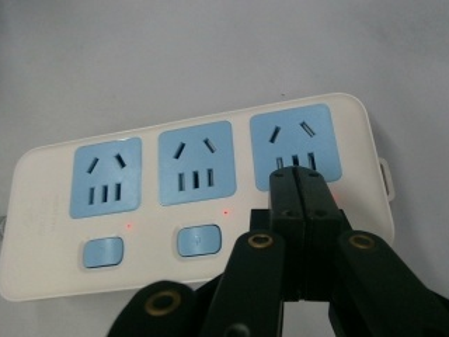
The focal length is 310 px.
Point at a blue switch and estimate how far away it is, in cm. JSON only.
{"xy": [104, 249], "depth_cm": 12.5}
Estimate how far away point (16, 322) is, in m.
0.153
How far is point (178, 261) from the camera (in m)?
0.119
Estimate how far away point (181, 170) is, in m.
0.130
